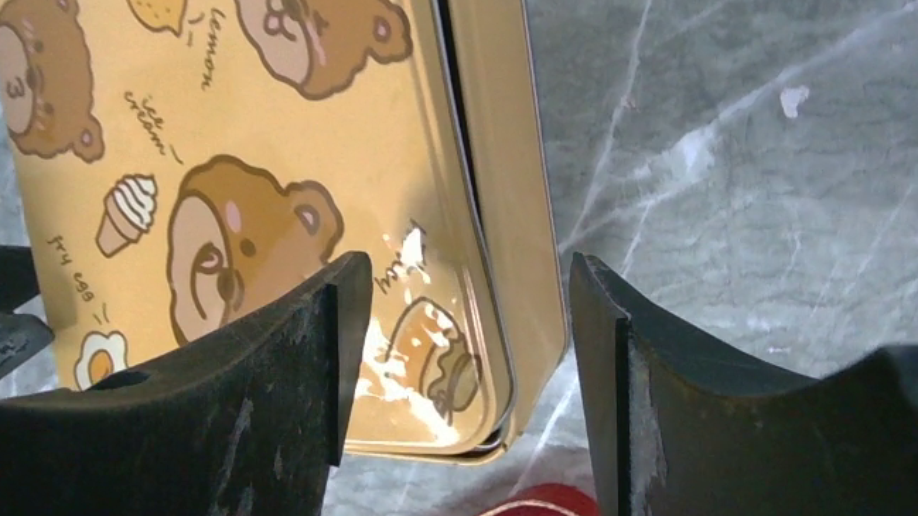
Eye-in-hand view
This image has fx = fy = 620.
In the pointing direction, the distance still to close between the jaws and the gold tin near (255, 12) is 6 centimeters.
The side-to-side move that centers the gripper on the gold tin near (255, 12) is 6 centimeters to the left.
